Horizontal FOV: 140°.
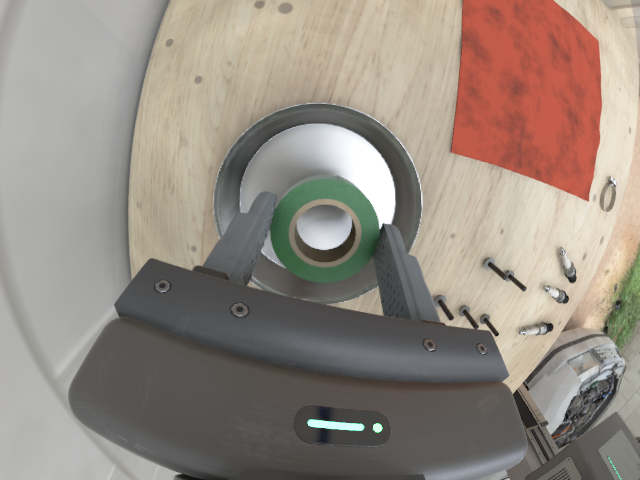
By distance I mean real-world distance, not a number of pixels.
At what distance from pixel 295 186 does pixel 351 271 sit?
0.059m

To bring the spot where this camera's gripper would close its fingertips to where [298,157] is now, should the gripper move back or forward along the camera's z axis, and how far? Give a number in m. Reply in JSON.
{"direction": "forward", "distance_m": 0.040}

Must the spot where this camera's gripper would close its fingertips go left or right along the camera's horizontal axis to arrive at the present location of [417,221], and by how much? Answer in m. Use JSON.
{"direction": "right", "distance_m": 0.067}

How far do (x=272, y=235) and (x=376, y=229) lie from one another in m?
0.059

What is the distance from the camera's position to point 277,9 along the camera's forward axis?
0.155m

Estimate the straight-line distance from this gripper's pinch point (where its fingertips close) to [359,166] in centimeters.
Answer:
6.9

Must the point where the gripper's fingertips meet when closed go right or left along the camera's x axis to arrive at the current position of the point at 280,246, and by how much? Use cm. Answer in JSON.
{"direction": "left", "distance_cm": 2.7}

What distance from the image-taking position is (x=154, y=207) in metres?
0.216

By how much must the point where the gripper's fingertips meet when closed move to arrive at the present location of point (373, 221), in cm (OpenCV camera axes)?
(2.6, 0.0, -0.9)

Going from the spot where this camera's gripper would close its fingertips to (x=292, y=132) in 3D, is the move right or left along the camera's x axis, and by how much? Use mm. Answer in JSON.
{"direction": "left", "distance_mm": 25}

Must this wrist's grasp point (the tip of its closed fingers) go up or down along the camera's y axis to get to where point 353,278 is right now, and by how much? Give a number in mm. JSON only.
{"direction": "down", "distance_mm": 42}

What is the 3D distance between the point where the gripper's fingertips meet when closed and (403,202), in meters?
0.076

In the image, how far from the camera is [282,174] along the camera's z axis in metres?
0.197

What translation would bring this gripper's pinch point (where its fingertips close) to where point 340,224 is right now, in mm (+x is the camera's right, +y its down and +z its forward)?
(13, -2, 60)

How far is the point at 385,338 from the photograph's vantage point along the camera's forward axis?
0.062 m

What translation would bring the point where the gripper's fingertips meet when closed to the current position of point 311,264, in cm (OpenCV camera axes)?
(-0.9, 2.4, 0.1)

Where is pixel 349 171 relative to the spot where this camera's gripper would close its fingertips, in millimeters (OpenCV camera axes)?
(19, -43, 44)

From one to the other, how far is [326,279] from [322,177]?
2.37 inches

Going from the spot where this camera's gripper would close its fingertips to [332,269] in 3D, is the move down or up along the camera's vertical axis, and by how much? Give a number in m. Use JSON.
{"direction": "down", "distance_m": 0.028}

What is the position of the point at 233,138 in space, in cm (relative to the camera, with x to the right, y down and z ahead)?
(-7.1, -8.3, 19.7)
